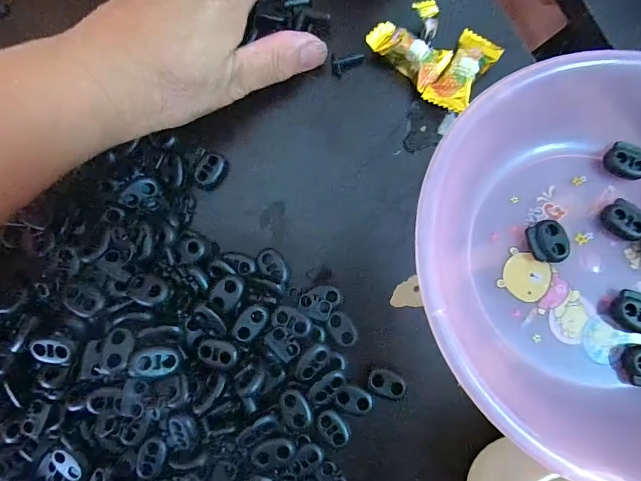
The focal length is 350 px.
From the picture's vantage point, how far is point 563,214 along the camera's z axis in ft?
0.616

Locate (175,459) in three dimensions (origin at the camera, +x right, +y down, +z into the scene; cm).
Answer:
(-7.3, 11.0, 17.8)

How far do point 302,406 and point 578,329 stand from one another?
0.143m

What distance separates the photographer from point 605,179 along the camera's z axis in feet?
0.631

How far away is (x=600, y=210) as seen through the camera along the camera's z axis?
0.187 meters

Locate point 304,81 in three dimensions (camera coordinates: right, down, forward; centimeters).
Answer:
(-0.9, -9.3, 20.8)

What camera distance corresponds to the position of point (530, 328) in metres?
0.177

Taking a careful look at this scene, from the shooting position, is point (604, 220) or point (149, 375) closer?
point (149, 375)

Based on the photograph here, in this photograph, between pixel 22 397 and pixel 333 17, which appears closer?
pixel 22 397

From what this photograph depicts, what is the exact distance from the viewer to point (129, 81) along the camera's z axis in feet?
0.529

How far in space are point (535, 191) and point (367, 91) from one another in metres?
0.110

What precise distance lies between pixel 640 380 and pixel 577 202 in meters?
0.090

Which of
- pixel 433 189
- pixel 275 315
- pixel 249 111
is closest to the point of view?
pixel 433 189

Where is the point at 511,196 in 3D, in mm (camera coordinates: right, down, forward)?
(103, -24, 192)

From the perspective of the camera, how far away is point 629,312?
17.1cm

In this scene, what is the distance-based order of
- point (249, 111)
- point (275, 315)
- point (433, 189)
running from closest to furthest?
point (433, 189) < point (275, 315) < point (249, 111)

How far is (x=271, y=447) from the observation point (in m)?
0.175

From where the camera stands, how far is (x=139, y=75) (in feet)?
0.535

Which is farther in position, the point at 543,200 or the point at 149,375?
the point at 543,200

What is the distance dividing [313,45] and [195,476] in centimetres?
23.3

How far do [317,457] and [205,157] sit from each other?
0.170 meters

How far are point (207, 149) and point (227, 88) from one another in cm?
3.5

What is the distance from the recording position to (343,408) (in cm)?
18.1
